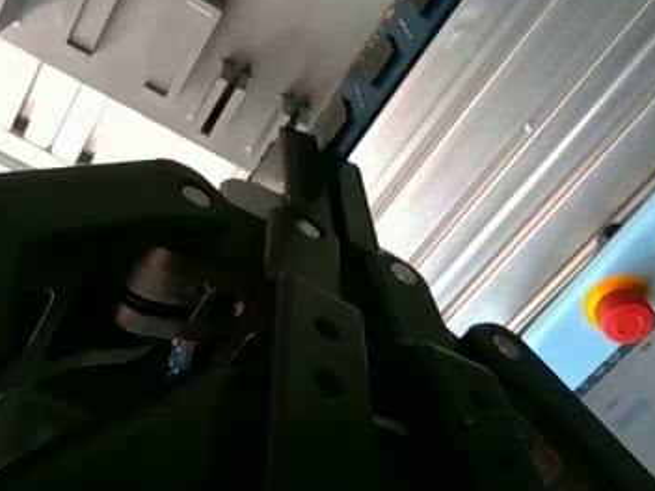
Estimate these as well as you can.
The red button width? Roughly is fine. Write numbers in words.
three centimetres
